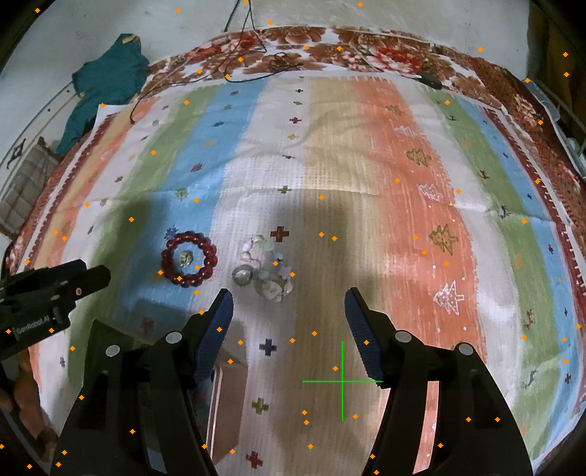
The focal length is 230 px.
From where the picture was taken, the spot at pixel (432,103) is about 37.2cm away.
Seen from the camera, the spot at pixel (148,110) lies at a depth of 45.8cm.
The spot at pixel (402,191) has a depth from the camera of 25.3cm.
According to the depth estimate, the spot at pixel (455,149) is 29.6cm from the camera.
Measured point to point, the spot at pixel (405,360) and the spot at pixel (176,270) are 24.3cm apart.
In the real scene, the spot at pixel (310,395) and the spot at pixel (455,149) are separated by 42.4cm, point to point.
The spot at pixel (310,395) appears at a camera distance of 16.1cm.
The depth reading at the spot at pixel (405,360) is 6.3cm.
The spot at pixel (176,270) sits 23.3cm from the camera.
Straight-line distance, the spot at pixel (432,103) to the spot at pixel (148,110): 72.9cm.
